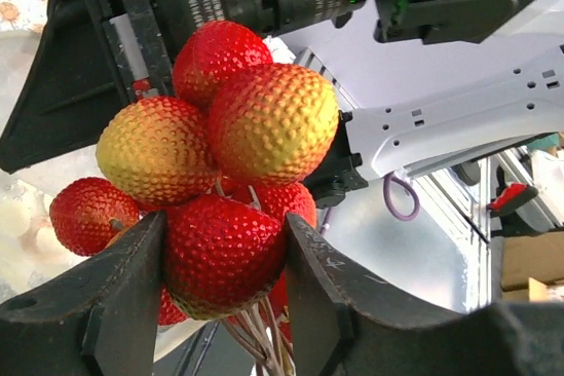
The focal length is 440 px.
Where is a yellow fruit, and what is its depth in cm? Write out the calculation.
Pixel: (274, 111)
Edge pixels: (209, 121), (336, 127)
Size in pixels = √((336 − 209)² + (127 − 121)²) = 127 px
Actual size ≈ 3.4 cm
Distance from the camera = focal length × actual size ÷ size in pixels = 440 × 3.4 ÷ 127 = 11.8 cm
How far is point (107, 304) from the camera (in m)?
0.077
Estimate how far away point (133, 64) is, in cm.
19.5
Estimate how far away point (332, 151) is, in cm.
43.3
